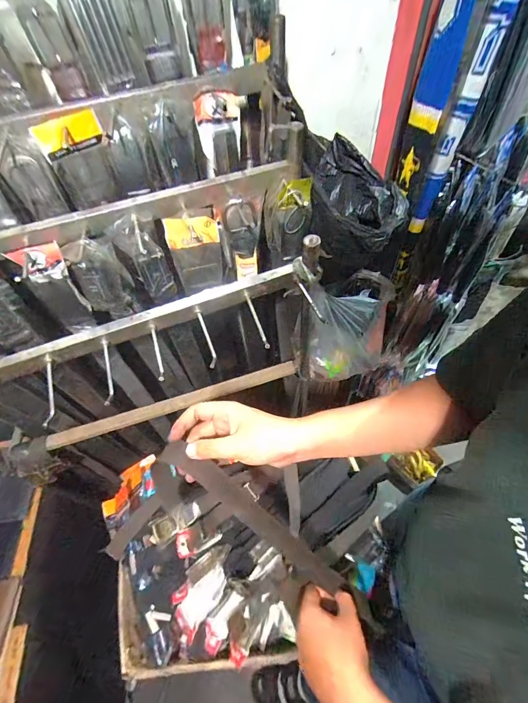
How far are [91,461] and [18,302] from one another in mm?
464

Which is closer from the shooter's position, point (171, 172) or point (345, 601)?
point (345, 601)

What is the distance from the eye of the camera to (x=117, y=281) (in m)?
0.490

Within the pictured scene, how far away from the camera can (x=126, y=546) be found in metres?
0.666

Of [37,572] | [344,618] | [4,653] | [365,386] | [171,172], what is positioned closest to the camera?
[344,618]

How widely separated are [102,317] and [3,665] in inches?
27.94

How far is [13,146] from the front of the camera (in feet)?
1.434

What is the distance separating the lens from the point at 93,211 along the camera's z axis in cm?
44.2

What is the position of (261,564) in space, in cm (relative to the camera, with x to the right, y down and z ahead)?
(-0.4, 36.4, 57.5)

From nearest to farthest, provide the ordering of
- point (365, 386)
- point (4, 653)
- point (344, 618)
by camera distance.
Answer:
point (344, 618) → point (4, 653) → point (365, 386)

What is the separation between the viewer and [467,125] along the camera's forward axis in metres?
0.515

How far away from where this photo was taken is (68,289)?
1.546 ft

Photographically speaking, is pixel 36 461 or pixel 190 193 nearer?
pixel 190 193

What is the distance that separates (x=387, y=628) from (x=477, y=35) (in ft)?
2.828

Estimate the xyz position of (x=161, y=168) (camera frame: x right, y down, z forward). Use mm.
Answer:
(-158, -281, 508)

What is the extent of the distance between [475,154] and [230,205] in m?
0.472

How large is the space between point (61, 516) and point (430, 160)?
3.733 feet

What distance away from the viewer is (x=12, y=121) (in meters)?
0.425

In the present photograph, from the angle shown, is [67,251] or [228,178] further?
[228,178]

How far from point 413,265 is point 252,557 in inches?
26.50

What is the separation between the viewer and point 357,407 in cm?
42.7

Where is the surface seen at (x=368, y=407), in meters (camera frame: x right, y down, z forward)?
(0.133, 0.071, 0.424)

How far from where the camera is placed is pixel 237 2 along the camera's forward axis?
480 millimetres
